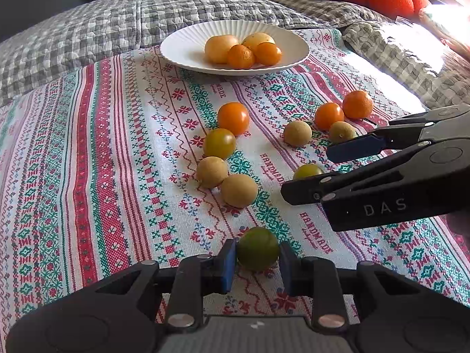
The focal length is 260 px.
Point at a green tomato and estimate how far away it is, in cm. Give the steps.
Location: (219, 143)
Opposite edges: (204, 140), (235, 146)
Apparent size = √((235 − 204)² + (146 − 140)²) = 32 px
True size ≈ 2.8 cm
Depth = focal length × true size / apparent size = 260 × 2.8 / 32 = 22.8 cm
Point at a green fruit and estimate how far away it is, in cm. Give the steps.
Location: (257, 249)
Opposite edges: (244, 266), (272, 232)
Apparent size = √((272 − 244)² + (266 − 232)²) = 44 px
True size ≈ 2.7 cm
Depth = focal length × true size / apparent size = 260 × 2.7 / 44 = 16.0 cm
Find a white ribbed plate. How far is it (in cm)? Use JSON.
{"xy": [183, 46], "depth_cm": 32.9}
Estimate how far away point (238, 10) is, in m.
0.410
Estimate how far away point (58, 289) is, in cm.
13.8
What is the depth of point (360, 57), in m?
0.429
